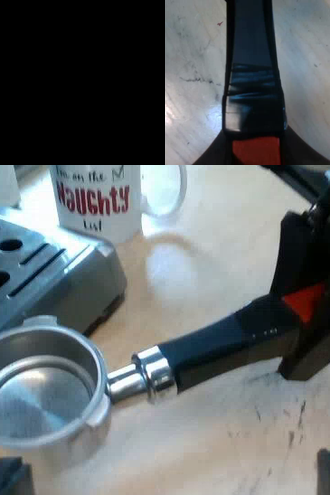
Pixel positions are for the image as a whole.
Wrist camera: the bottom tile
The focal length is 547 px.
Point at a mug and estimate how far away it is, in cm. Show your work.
Pixel: (96, 186)
Opposite edges: (54, 192), (185, 192)
Apparent span = 185 - 54 = 131 px
Actual span ≈ 12.1 cm
Distance from the camera = focal length * actual span / apparent span = 547 * 12.1 / 131 = 50.5 cm
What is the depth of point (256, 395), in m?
0.389
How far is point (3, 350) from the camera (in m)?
0.234
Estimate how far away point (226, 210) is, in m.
0.564
